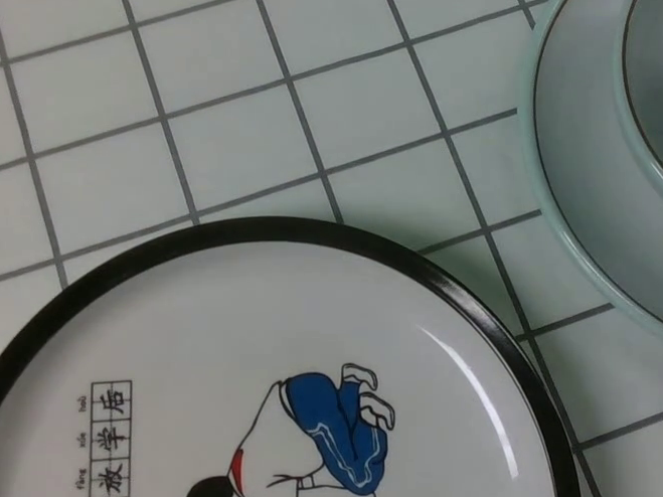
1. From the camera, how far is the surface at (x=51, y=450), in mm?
Maybe 291 millimetres.
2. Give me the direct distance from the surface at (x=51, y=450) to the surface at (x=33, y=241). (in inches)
Around 2.8 inches.
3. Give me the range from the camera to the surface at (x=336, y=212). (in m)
Somewhere near 0.319 metres.
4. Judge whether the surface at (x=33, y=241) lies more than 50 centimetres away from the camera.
nope
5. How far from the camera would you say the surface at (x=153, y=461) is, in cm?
Around 29.0 centimetres.
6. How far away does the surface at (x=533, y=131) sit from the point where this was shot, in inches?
11.9 inches or so.
